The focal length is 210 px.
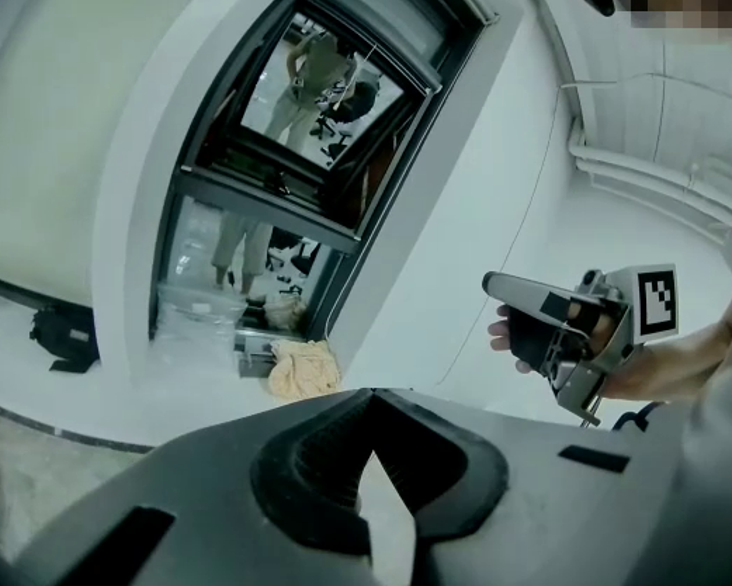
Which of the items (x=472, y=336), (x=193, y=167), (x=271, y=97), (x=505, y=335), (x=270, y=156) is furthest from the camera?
(x=271, y=97)

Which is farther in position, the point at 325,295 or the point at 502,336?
the point at 325,295

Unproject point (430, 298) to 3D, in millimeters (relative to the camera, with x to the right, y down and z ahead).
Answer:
(288, 26, 926)

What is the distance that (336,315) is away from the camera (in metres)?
1.018

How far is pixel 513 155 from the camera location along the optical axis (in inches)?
30.53

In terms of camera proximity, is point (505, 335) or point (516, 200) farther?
point (516, 200)

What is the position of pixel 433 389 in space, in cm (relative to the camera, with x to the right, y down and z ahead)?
(51.4, 74.9, 151.7)

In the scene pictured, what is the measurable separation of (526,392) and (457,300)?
3.060 feet

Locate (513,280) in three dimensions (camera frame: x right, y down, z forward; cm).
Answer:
(13.0, -1.1, 16.5)

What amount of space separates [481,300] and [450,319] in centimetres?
28.9

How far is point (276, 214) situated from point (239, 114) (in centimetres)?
81.3

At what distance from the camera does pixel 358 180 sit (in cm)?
100.9

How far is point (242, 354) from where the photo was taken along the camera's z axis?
85.7cm

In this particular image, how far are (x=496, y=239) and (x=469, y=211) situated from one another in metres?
0.337

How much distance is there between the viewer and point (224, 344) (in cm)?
77.9

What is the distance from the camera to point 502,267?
3.879ft

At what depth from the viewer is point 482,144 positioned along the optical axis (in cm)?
65.9

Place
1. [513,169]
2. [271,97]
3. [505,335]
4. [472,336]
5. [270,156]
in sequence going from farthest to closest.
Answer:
[271,97] → [472,336] → [270,156] → [513,169] → [505,335]

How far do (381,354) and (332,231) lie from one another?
1.903 feet

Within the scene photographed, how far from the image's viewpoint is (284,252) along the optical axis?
3108mm

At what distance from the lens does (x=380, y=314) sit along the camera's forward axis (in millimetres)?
806

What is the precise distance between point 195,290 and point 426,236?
0.948 m

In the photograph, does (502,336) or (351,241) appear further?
(351,241)
